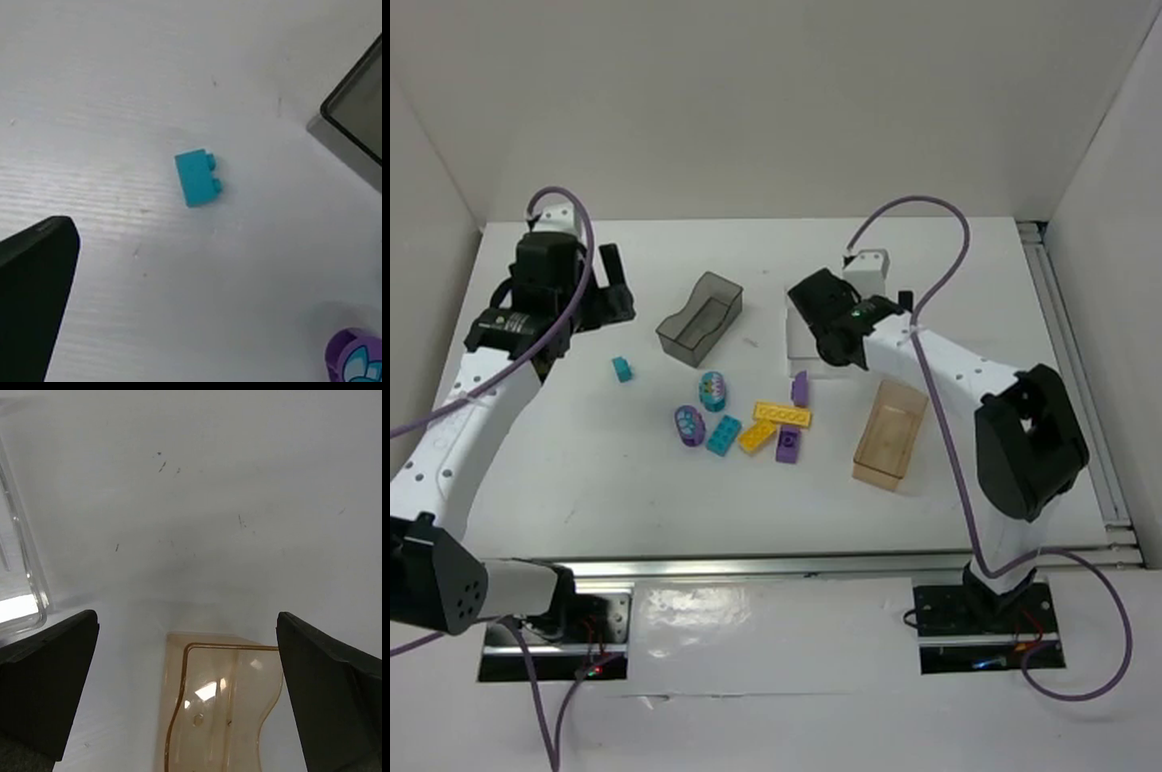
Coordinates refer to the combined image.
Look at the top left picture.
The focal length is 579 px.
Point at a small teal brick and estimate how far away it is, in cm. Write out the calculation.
Position in the image: (198, 177)
Edges: (192, 150), (205, 203)
Size in the image = sqrt((205 - 192)**2 + (203 - 150)**2) = 55 px
Physical size ~ 3.3 cm
Distance = focal length * physical size / size in the image = 579 * 3.3 / 55 = 34.7 cm
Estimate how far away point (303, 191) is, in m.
0.386
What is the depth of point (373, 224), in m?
0.390
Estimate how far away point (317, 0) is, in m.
0.400
